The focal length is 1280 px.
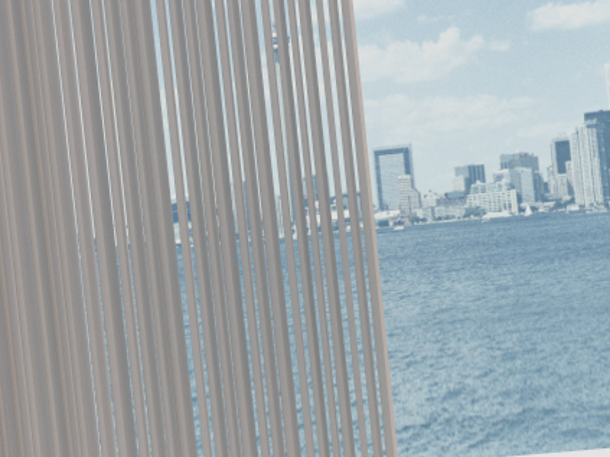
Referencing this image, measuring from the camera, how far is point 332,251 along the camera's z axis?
8.49 ft

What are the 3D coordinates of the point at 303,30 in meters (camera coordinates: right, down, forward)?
(0.00, -0.39, 2.57)

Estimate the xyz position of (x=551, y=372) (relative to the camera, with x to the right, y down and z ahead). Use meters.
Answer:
(6.11, 3.58, 31.27)

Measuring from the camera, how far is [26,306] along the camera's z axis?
2.37 meters

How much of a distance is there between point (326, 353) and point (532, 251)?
29.3 metres

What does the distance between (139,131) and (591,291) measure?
2961cm

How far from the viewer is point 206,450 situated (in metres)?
2.46

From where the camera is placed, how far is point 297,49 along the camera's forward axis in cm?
256

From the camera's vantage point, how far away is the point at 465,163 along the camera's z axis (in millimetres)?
31616

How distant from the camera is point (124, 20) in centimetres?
245

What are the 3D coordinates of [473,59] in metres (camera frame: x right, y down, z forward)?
(4.18, -4.18, 31.55)

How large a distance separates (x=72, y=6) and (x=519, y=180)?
1163 inches

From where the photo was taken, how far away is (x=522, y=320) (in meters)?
31.4

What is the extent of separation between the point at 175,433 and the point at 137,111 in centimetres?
61

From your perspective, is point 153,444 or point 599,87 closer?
point 153,444

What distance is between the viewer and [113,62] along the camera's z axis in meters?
2.44

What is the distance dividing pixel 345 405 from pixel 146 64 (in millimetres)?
768

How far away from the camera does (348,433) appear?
101 inches

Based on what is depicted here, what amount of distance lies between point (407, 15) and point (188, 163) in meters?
29.9

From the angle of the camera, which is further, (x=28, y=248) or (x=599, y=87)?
(x=599, y=87)

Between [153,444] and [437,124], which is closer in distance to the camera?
[153,444]
